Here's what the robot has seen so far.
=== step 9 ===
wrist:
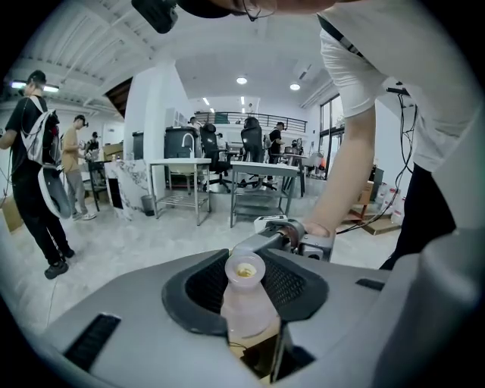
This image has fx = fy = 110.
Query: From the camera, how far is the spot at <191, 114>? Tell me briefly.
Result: Looks like 3.83 metres.
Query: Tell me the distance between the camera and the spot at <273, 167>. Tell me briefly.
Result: 1.14 metres.
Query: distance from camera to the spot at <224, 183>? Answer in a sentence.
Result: The camera is 1.88 metres from the spot at <224, 183>.
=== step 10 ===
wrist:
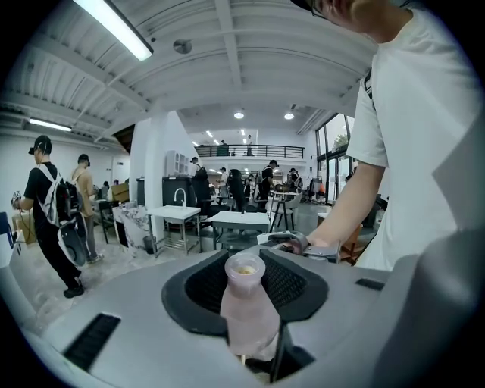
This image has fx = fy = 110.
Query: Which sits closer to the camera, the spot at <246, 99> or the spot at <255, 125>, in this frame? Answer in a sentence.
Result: The nearer one is the spot at <246, 99>.
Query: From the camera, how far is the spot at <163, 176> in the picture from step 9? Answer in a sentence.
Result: It's 1.67 metres away.
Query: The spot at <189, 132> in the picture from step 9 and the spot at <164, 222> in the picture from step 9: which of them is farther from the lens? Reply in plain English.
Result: Looks like the spot at <189, 132> in the picture from step 9.
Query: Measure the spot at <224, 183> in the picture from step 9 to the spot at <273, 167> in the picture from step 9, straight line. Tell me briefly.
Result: Just about 0.97 metres.
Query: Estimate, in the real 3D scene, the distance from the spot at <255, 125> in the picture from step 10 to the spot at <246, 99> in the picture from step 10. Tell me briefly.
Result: About 6.25 metres, straight-line.
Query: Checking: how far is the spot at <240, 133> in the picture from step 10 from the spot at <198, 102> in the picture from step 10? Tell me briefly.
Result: ~6.47 metres
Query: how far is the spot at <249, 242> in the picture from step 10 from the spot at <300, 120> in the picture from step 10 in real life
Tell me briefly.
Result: approx 8.20 metres
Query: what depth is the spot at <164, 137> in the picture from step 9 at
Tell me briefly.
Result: 1.56 metres from the camera.
